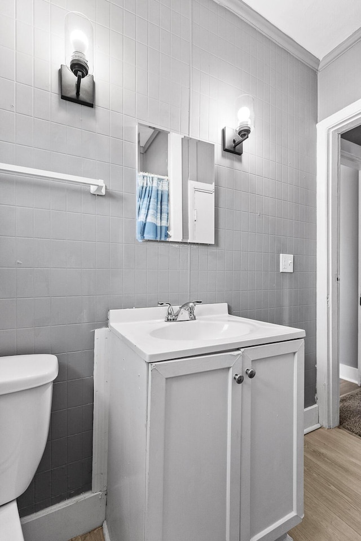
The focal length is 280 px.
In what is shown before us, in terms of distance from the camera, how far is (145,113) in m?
1.26

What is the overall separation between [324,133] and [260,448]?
1.92 m

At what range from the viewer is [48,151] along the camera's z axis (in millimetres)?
1057

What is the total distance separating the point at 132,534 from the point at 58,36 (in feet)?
5.63

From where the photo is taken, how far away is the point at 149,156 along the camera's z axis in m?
1.25

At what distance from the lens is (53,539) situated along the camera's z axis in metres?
1.04

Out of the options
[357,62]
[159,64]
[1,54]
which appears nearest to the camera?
[1,54]

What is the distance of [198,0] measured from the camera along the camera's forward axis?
1417 mm

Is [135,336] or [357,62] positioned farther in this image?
[357,62]

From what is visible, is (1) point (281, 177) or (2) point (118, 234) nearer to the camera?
(2) point (118, 234)

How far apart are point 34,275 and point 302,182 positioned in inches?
65.5

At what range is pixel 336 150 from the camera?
190 centimetres

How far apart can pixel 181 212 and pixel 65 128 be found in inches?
22.9

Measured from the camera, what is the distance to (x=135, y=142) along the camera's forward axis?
4.00 feet

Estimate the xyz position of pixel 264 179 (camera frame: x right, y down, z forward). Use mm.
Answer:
(492, -531, 1647)

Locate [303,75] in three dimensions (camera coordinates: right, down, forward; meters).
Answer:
(0.82, -1.29, 1.87)

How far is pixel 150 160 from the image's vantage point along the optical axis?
1249 mm

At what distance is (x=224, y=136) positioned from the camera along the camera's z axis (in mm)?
1465

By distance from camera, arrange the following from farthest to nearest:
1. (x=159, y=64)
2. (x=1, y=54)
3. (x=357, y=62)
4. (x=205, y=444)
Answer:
(x=357, y=62) → (x=159, y=64) → (x=1, y=54) → (x=205, y=444)

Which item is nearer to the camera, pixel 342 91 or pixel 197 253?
pixel 197 253

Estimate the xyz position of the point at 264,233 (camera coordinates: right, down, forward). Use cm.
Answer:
(49, -22, 164)

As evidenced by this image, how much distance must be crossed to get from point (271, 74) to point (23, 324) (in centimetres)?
190

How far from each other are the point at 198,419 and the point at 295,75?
2.09 metres
